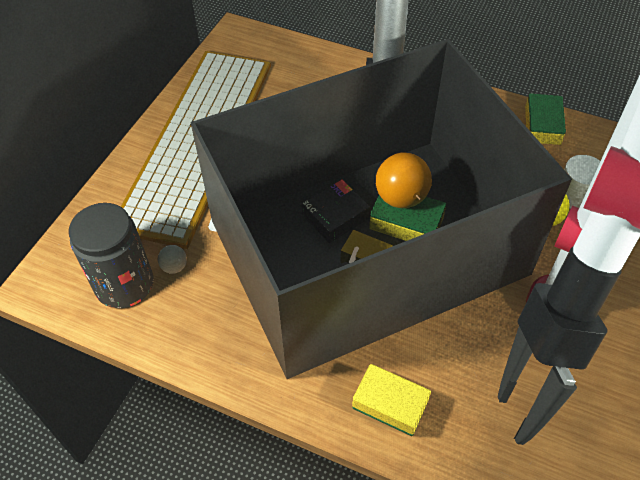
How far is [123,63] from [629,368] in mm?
998

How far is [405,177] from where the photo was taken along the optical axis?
3.404ft

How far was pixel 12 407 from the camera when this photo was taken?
180.9 centimetres

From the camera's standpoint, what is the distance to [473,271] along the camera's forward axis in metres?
0.979

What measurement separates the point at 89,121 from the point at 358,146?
0.502 m

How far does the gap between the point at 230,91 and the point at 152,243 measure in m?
0.341

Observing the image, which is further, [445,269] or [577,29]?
[577,29]

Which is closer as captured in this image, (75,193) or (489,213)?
(489,213)

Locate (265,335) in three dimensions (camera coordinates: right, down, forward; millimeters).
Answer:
(-78, 136, 1023)

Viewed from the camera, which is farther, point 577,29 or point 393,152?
point 577,29

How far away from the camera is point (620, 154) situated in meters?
0.591

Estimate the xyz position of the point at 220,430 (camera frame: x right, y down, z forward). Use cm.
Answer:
(-24.5, 46.9, 176.9)

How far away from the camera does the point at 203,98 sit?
1.283m

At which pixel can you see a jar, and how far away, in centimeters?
(111, 254), 94.7 centimeters

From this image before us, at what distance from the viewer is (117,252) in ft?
3.117

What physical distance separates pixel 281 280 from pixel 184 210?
0.660 ft

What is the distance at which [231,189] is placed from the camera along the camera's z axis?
1096 mm

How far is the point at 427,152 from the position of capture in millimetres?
1220
